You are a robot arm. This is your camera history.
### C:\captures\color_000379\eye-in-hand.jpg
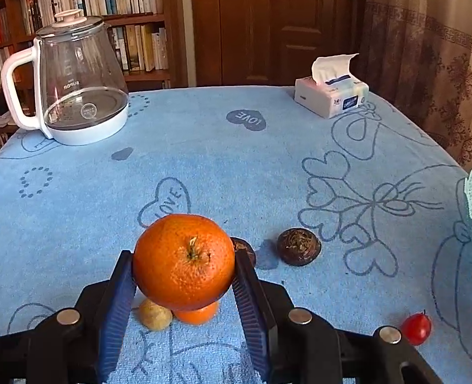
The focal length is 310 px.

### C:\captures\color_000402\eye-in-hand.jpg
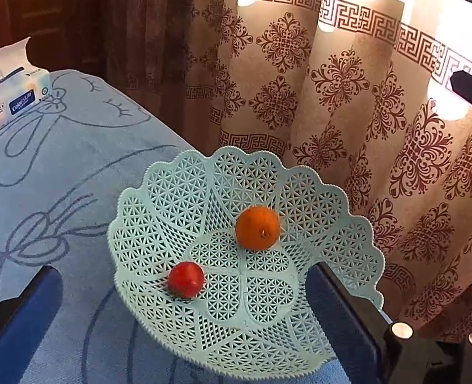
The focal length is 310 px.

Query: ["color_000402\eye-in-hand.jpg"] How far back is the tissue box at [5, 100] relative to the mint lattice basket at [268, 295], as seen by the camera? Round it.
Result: 7 cm.
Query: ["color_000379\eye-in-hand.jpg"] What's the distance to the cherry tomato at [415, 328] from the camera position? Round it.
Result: That's 21 cm.
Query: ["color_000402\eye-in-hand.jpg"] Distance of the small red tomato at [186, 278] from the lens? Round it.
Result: I'd say 22 cm.
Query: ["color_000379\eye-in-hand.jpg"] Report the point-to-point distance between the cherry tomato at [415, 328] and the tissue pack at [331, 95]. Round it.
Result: Looks like 40 cm.
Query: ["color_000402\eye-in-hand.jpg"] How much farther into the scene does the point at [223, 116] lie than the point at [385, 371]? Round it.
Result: About 70 cm.
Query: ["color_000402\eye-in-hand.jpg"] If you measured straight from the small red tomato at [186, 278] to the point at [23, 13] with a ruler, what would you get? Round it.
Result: About 128 cm, straight-line.
